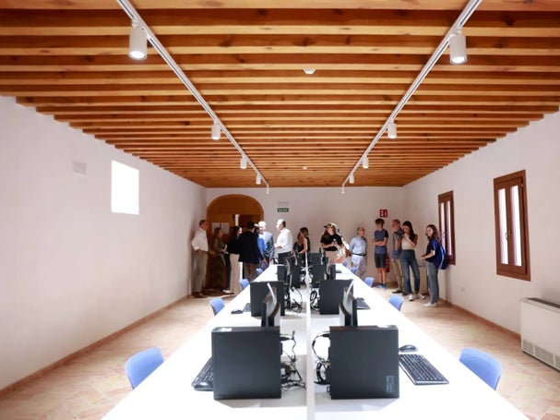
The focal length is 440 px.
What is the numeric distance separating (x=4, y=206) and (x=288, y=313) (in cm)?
290

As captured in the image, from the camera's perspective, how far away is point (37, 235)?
4.73 meters

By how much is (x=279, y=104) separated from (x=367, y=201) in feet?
27.4

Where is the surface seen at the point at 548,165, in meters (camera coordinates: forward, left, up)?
(5.12, -3.17, 0.52)

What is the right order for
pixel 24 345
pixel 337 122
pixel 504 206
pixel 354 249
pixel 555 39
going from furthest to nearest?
pixel 354 249 → pixel 504 206 → pixel 337 122 → pixel 24 345 → pixel 555 39

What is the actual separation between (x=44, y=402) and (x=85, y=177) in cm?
287

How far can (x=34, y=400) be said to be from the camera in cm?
403

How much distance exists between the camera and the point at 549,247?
16.9 feet

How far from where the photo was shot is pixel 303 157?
7863mm

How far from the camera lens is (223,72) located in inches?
147

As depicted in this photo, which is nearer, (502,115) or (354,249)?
(502,115)

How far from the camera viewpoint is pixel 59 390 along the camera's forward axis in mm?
4302

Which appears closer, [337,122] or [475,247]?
[337,122]

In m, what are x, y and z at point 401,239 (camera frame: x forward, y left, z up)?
(10.15, -2.84, -0.69)

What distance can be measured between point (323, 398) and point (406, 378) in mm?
469

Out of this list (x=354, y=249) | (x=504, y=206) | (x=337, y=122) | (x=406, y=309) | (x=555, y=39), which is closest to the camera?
(x=555, y=39)

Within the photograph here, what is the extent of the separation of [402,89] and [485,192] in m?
3.70

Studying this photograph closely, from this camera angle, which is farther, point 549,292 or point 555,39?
point 549,292

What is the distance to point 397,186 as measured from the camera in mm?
12554

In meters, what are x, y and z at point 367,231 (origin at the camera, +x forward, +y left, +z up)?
(12.50, -2.52, -0.61)

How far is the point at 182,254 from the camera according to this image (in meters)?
10.2

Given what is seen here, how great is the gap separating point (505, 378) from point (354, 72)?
3400 mm

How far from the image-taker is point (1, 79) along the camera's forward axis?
3.71m
